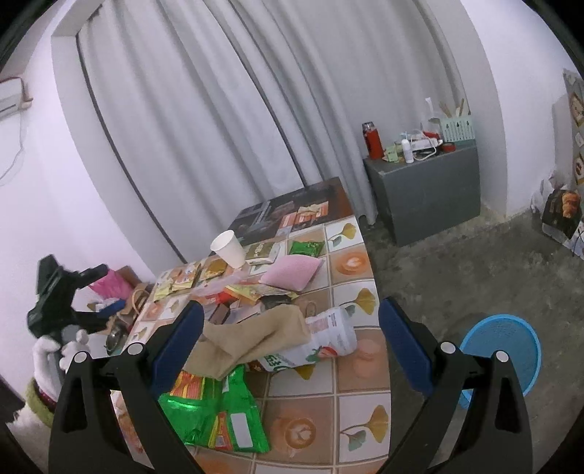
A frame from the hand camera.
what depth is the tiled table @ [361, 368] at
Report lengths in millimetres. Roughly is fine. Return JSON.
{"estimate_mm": 245}
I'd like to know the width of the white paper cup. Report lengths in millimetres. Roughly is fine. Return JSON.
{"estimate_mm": 60}
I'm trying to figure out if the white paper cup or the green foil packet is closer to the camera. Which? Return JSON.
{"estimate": "green foil packet"}
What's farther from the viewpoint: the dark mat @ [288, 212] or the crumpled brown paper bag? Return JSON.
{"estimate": "dark mat"}
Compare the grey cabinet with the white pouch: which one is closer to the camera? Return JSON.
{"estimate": "white pouch"}
